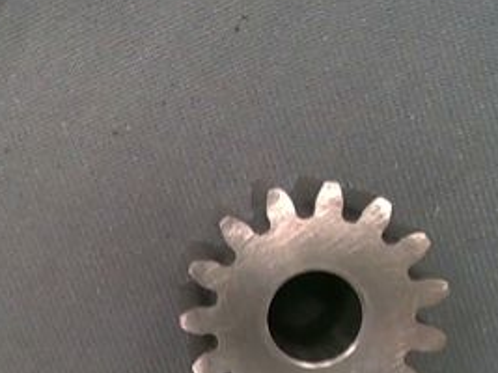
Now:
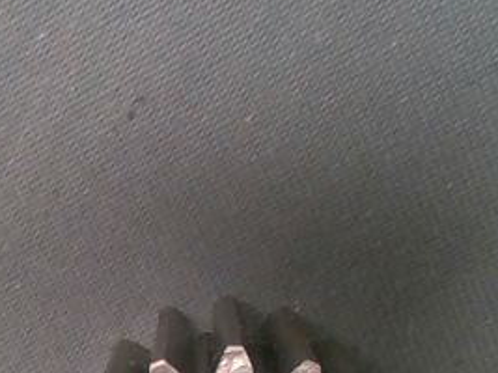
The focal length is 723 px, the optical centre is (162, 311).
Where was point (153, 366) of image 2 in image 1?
[270, 193]
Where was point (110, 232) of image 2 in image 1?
[212, 120]
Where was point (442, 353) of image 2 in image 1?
[460, 233]
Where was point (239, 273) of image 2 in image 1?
[309, 159]
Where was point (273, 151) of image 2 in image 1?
[342, 65]
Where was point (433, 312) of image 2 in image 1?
[455, 199]
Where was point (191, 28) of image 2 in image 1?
out of view
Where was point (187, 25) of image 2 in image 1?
out of view
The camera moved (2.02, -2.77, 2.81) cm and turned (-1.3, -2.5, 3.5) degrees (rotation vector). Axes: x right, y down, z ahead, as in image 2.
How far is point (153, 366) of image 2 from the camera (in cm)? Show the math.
In image 1: (270, 193)
Lens distortion: small
Corrected for the turn = (270, 193) rotated by (1.3, 2.5, -3.5) degrees = (295, 168)
Shift in y = 168 − 366 = -198 px
Pixels from centre = 168 − 311 = -143 px
Depth = (focal length × move down − pixels from centre × move ahead) / shift = (723 × (-2.77) − (-143) × 2.81) / (-198) = (-2002.71 − (-401.83)) / (-198) = -1600.88 / (-198) = 8.1 cm
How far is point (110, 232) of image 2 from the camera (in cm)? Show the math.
In image 1: (212, 120)
Lens distortion: small
Corrected for the turn = (212, 120) rotated by (1.3, 2.5, -3.5) degrees = (232, 98)
Shift in y = 98 − 232 = -134 px
Pixels from centre = 98 − 311 = -213 px
Depth = (focal length × move down − pixels from centre × move ahead) / shift = (723 × (-2.77) − (-213) × 2.81) / (-134) = (-2002.71 − (-598.53)) / (-134) = -1404.18 / (-134) = 10.5 cm
